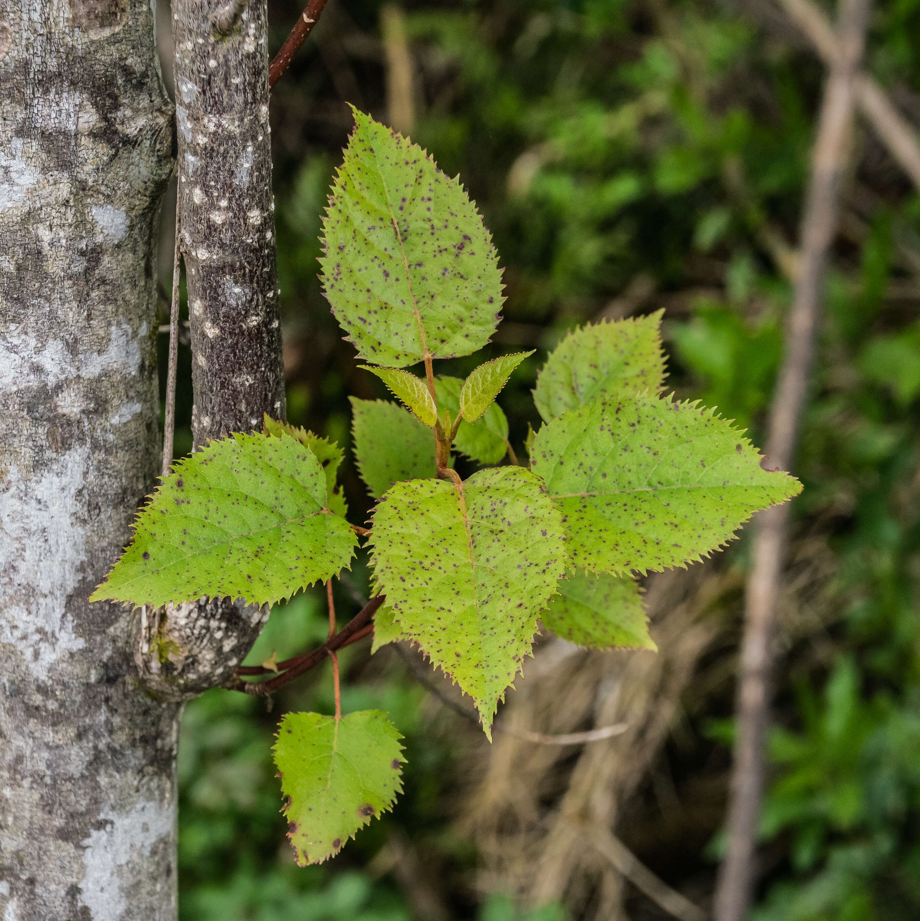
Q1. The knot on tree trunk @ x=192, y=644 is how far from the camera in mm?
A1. It's roughly 435 mm from the lens.

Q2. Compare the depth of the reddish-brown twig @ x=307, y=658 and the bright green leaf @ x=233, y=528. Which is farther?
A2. That's the reddish-brown twig.

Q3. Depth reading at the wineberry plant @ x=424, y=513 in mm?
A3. About 395 mm from the camera.

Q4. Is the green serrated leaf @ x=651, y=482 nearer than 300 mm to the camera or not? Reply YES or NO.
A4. NO

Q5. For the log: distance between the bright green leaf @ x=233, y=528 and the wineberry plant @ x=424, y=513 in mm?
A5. 61 mm

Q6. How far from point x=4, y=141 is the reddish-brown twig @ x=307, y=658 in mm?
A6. I'd say 207 mm.

